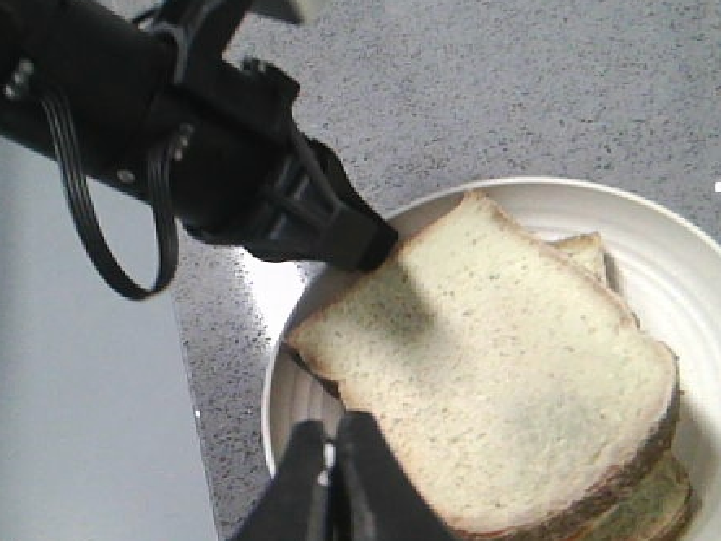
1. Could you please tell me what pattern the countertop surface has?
Grey with dark speckles
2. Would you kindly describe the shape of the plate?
The plate is round with a raised rim.
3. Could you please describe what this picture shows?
A black robotic gripper is at the edge of a light-coloured plate holding slices of bread, on a speckled grey surface.
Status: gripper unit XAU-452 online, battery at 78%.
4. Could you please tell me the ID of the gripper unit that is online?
XAU-452
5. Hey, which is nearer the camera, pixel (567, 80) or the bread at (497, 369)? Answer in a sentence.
It's the bread at (497, 369).
